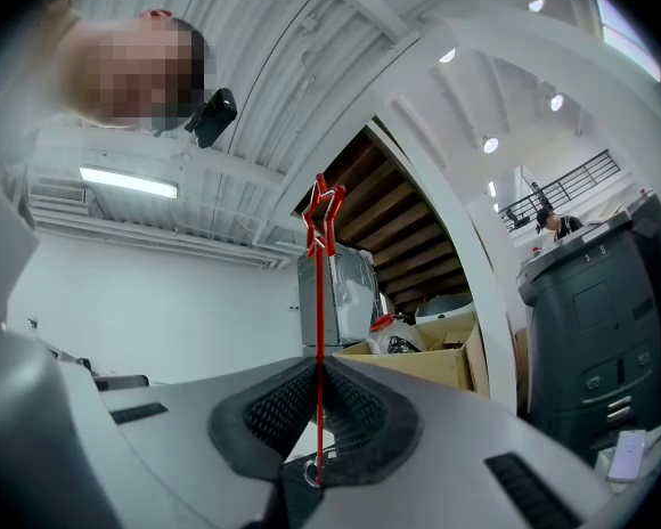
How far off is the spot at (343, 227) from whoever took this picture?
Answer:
222.1 centimetres.
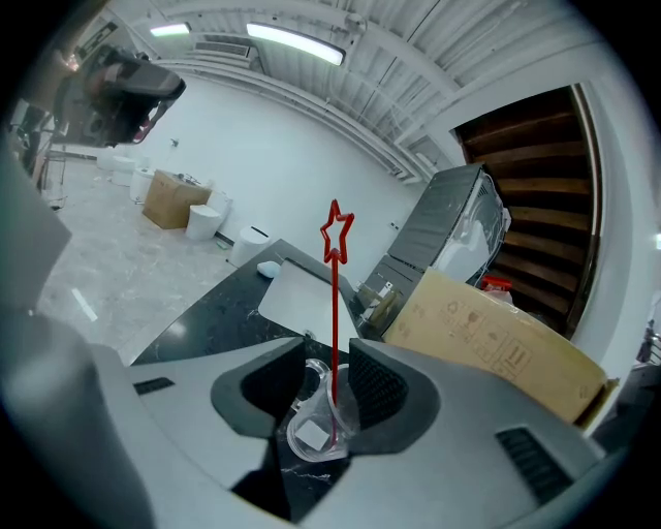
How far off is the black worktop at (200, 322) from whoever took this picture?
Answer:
17.6 centimetres.
